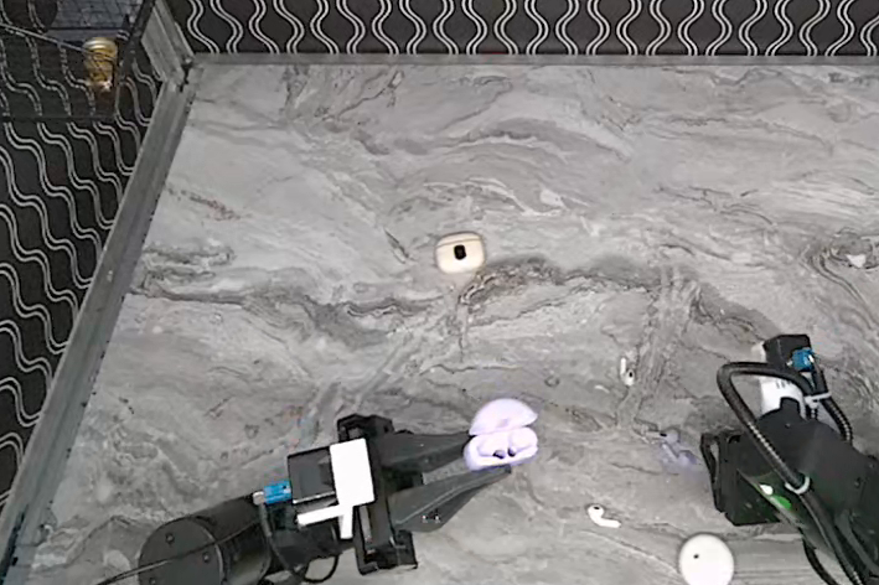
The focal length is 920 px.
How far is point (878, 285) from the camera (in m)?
1.020
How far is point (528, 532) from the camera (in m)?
0.855
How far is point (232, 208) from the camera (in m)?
1.079
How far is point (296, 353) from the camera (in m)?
0.970
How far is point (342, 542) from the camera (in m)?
0.597
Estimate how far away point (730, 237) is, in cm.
106.0
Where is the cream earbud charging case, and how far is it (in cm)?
(456, 254), 101.7 cm
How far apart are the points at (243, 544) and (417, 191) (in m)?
0.564
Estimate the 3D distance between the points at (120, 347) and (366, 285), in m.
0.261
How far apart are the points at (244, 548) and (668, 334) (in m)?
0.517
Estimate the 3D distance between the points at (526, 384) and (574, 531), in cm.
15.2
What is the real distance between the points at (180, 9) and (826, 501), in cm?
100.0
